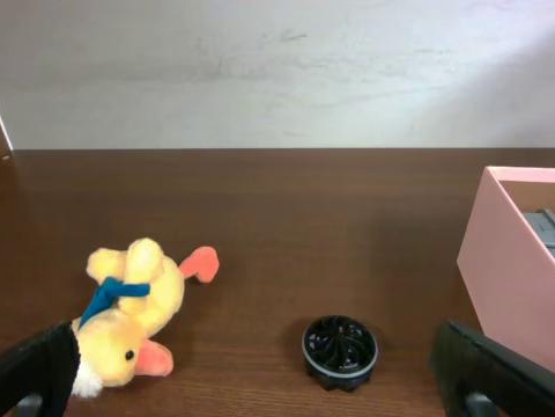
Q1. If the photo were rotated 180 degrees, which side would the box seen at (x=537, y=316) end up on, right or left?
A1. left

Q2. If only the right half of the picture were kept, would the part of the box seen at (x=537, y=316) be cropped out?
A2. no

